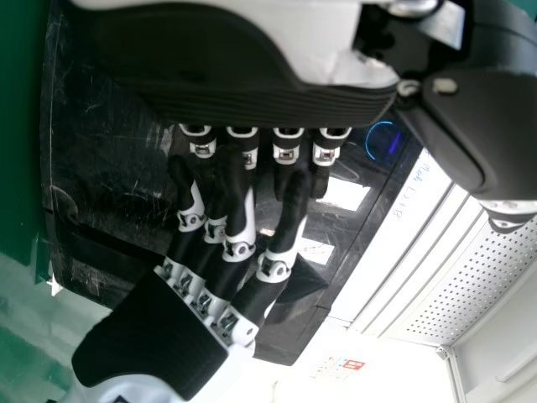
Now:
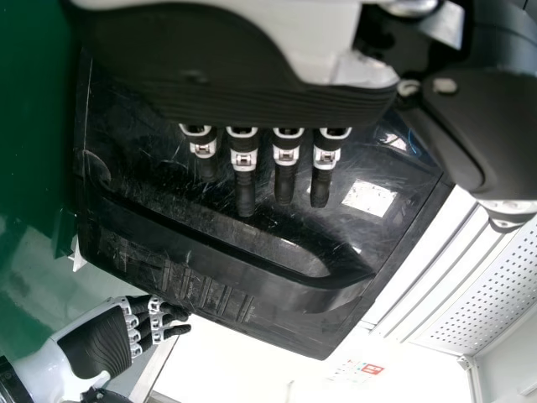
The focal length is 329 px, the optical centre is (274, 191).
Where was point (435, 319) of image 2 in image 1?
[410, 313]
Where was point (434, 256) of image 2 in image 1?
[402, 253]
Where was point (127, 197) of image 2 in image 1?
[94, 228]
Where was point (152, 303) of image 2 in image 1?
hidden
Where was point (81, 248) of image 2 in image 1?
[56, 276]
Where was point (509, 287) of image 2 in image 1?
[480, 278]
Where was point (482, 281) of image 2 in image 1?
[452, 274]
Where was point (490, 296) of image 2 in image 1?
[461, 288]
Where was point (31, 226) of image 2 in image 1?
[9, 258]
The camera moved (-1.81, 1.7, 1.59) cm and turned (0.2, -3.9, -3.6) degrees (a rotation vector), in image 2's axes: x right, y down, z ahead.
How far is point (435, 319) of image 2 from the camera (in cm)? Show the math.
Same point in image 1: (410, 313)
Lens distortion: too large to triangulate
Depth ≈ 58.1 cm
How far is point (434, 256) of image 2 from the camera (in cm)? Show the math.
Same point in image 1: (402, 253)
Lens distortion: too large to triangulate
Depth ≈ 53.8 cm
